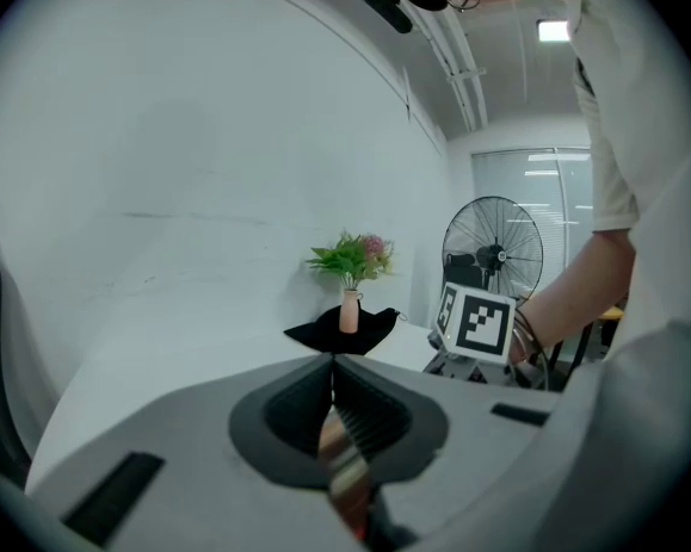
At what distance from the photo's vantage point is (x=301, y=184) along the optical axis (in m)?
0.495

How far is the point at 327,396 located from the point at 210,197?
44.8 cm

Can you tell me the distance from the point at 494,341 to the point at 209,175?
56.3 cm

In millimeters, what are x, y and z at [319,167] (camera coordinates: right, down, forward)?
(-85, -360, 533)

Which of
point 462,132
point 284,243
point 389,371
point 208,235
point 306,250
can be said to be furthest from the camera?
point 462,132

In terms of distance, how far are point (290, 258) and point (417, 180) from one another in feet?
3.695

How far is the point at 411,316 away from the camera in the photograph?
1.271 metres

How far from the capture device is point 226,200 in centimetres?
35.2

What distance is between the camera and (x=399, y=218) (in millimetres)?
972

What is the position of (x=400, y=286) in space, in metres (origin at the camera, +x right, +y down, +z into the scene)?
(0.332, 0.067, 1.068)

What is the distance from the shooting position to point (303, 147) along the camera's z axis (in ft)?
1.571

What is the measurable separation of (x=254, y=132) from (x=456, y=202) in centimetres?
245.1

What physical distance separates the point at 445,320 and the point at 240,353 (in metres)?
0.424

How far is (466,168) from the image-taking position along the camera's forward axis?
190.5 cm

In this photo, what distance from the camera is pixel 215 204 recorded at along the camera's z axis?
33.6 centimetres

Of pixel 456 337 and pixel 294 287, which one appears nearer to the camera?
pixel 456 337

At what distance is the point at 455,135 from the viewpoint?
1897 mm

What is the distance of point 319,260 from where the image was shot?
0.482m

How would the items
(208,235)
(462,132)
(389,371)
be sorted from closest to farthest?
(389,371) → (208,235) → (462,132)

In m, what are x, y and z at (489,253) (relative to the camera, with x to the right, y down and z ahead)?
(0.961, -0.139, 1.018)

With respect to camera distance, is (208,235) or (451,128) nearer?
(208,235)

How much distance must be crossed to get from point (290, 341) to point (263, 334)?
82mm

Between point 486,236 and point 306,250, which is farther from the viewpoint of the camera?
point 486,236
